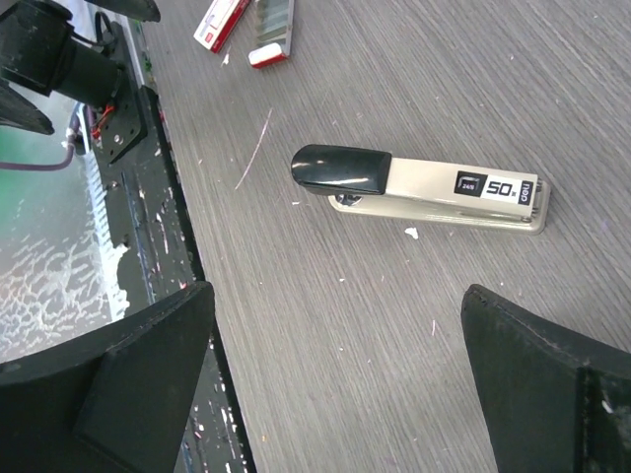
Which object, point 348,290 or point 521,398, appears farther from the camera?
point 348,290

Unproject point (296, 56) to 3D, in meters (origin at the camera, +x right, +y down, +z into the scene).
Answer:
(-0.016, -0.160, 0.382)

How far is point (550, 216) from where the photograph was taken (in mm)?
239

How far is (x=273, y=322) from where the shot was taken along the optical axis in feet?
1.119

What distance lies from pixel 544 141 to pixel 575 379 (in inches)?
8.44

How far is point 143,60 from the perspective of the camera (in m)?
0.525

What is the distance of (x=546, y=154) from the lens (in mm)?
247

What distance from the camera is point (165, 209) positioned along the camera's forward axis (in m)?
0.447

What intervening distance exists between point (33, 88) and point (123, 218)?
0.519 ft

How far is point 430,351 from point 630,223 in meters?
0.134

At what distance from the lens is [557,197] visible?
0.239 meters

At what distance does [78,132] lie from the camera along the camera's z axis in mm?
580

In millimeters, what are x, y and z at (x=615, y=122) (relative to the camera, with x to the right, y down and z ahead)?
(169, -64, 228)

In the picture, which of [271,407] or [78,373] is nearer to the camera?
[78,373]

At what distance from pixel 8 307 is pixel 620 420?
71.1 cm

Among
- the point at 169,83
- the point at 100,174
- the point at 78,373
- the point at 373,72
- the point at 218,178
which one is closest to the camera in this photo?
the point at 78,373

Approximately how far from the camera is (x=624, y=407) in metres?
0.060

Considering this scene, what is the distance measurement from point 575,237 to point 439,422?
135 mm

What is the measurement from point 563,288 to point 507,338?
154 millimetres

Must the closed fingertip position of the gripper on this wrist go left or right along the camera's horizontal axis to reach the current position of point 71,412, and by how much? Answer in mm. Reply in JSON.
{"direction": "left", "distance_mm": 49}

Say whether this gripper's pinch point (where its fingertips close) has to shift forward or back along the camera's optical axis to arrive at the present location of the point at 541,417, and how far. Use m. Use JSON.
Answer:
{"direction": "back", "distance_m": 0.063}

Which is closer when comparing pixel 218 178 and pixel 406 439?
pixel 406 439

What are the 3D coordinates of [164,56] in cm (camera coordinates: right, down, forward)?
(-17.4, -20.8, 50.6)

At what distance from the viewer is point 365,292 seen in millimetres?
299

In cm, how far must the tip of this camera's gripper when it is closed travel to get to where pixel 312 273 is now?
18.0

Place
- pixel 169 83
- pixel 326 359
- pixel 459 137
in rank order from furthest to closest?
1. pixel 169 83
2. pixel 326 359
3. pixel 459 137

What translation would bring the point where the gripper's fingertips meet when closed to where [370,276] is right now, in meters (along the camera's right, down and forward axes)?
(0.032, 0.008, 0.151)
